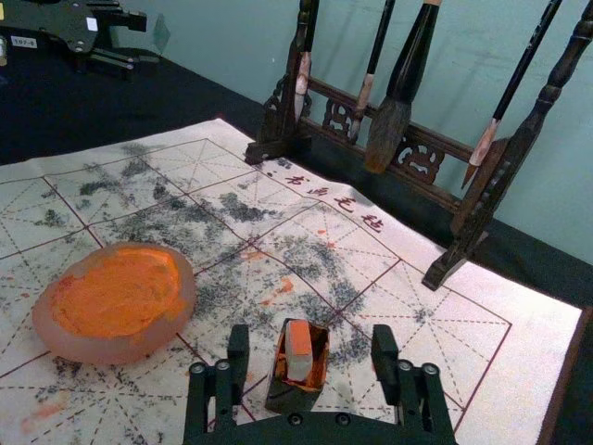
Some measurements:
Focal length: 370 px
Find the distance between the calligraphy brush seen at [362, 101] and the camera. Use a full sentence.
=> In this image, the depth of the calligraphy brush seen at [362, 101] is roughly 347mm.
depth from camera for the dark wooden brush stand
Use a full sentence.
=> The distance from the camera to the dark wooden brush stand is 340mm.
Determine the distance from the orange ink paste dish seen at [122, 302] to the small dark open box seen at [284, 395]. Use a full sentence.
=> The orange ink paste dish seen at [122, 302] and the small dark open box seen at [284, 395] sit about 123mm from each other.
